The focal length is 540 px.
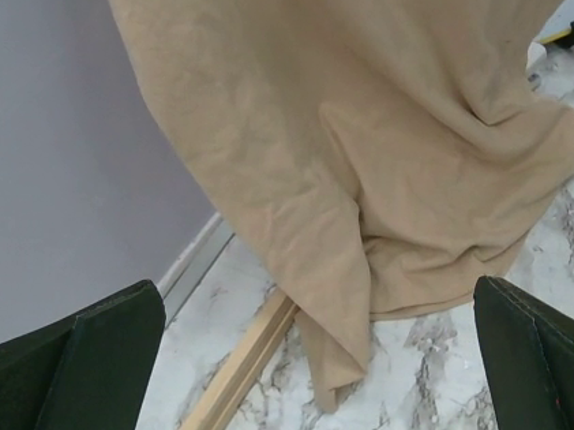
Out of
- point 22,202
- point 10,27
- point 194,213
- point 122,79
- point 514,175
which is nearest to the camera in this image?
point 10,27

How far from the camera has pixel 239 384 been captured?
0.443 metres

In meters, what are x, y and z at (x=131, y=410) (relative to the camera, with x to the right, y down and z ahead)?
(-0.036, 0.046, 0.129)

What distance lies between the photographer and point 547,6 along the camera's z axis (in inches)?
16.59

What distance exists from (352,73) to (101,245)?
26.3cm

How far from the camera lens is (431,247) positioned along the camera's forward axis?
46.8 cm

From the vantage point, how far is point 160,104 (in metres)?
0.361

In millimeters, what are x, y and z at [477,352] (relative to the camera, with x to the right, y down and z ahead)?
(161, 116, 434)

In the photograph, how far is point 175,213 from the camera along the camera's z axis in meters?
0.549

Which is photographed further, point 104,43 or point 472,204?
point 472,204

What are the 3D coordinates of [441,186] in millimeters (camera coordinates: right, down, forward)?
(149, -28, 506)

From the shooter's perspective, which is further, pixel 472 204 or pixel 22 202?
pixel 472 204

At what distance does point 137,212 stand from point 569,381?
46.0cm

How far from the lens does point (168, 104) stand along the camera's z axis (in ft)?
1.188

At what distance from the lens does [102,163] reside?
45.7 centimetres

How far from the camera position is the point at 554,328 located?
97 millimetres

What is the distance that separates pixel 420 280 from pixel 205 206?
244mm

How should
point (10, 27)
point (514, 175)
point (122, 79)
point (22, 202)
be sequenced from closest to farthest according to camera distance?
point (10, 27) → point (22, 202) → point (122, 79) → point (514, 175)

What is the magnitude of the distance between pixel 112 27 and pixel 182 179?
0.534 ft

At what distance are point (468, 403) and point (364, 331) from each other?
0.101 meters

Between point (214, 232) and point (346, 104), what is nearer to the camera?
point (346, 104)

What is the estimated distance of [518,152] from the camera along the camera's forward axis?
0.493 metres

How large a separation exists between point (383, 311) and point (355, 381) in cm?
6.8
